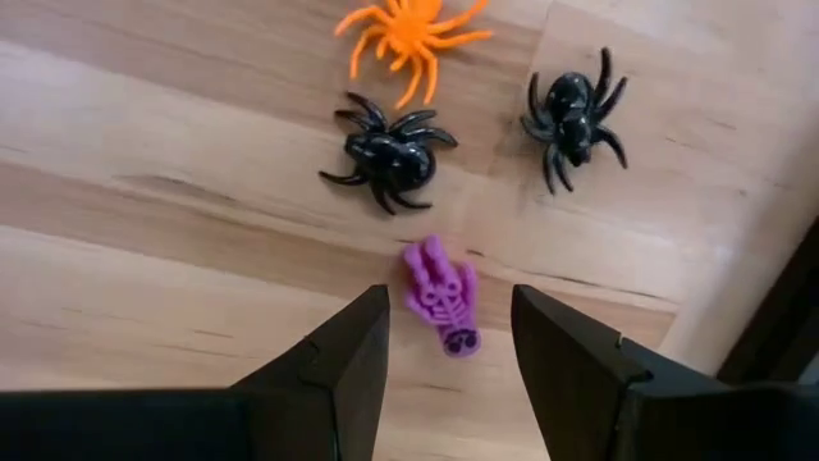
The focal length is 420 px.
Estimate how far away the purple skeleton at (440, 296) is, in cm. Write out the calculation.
Physical size ≈ 2.0 cm
Edges: (404, 299), (476, 294)
Apparent size = √((476 − 404)² + (299 − 294)²) = 72 px
Distance = focal length × physical size ÷ apparent size = 420 × 2.0 ÷ 72 = 11.7 cm
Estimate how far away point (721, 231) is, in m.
0.117
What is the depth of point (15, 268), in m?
0.103
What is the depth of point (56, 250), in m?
0.103
